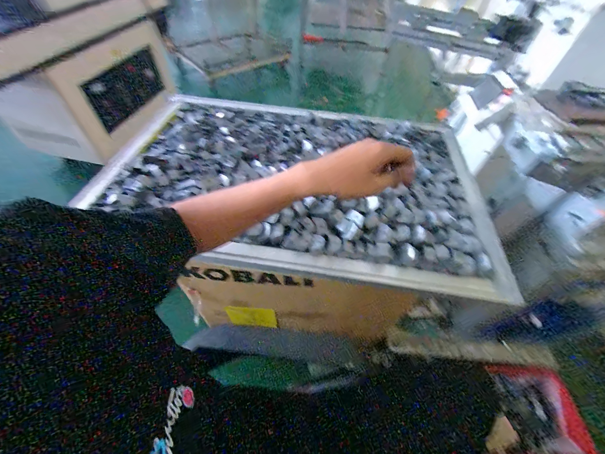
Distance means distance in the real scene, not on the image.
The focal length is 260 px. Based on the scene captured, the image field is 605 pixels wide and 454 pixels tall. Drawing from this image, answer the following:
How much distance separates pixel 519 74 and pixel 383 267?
92.8 centimetres

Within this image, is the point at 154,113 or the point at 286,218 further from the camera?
the point at 154,113

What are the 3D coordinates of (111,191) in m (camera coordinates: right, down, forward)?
(-0.431, -0.080, 0.596)

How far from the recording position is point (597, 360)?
0.828m

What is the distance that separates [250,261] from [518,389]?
41.34 inches

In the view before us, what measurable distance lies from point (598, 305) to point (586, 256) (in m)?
0.241

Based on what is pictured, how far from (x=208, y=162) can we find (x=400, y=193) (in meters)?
0.450

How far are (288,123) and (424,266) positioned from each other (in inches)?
20.72

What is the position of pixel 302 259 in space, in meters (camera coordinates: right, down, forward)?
(0.000, 0.060, 0.486)

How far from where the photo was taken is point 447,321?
91.0 centimetres

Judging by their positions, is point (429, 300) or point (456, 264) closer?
point (456, 264)

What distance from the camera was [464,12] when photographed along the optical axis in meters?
0.926

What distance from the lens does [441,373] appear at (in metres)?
0.881

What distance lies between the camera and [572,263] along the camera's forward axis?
0.576m

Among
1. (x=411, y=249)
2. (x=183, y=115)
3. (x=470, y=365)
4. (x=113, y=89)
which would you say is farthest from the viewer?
(x=113, y=89)

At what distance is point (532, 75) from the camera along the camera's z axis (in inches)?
33.27

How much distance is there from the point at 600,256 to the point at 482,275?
0.312 m

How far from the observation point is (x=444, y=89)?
1.163 meters

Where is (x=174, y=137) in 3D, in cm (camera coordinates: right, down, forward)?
(-35.4, -24.6, 72.8)

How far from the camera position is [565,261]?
580mm

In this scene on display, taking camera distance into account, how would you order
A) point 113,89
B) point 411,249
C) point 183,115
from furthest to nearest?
point 113,89, point 183,115, point 411,249

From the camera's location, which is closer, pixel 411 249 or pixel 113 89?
pixel 411 249

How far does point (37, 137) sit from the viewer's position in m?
1.425
